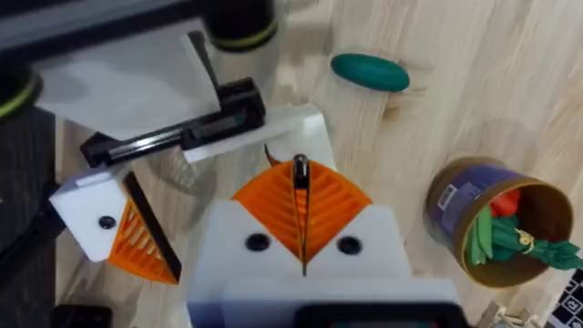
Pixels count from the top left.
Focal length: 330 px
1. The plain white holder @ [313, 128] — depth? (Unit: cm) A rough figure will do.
Depth: 21 centimetres.
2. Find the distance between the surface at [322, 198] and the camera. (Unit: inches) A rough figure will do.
I'd estimate 6 inches.
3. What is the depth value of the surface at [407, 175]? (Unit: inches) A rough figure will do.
Maybe 17 inches.
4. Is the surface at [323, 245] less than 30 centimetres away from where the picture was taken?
Yes.
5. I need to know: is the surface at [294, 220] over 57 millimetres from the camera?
Yes.
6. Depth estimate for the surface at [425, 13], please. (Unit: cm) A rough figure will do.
37 centimetres from the camera.
